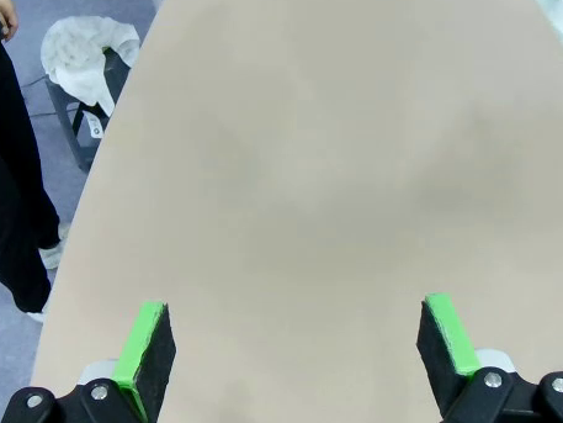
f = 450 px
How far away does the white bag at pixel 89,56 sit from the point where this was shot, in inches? 49.8 inches
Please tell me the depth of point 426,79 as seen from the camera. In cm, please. 48.9 centimeters
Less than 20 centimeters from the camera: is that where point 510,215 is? no
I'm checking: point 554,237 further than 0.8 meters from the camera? no
